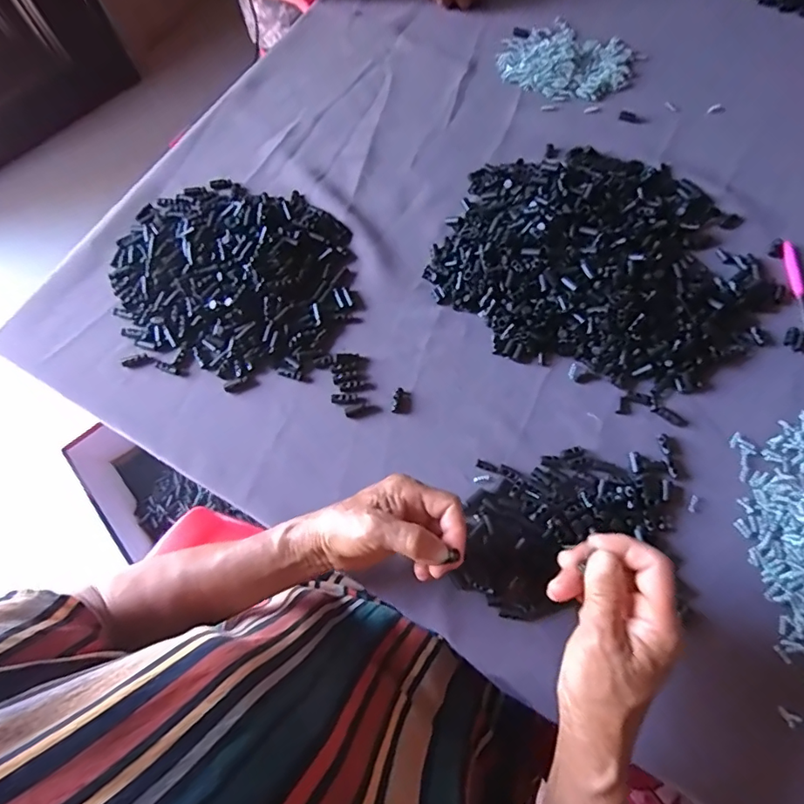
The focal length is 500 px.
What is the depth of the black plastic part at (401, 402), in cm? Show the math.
Endpoints: (400, 387), (400, 414)
True span: about 2.6 cm
Span in pixels = 414 - 387 = 27 px
Distance from the camera = focal length * true span / span in pixels = 500 * 2.6 / 27 = 48.1 cm
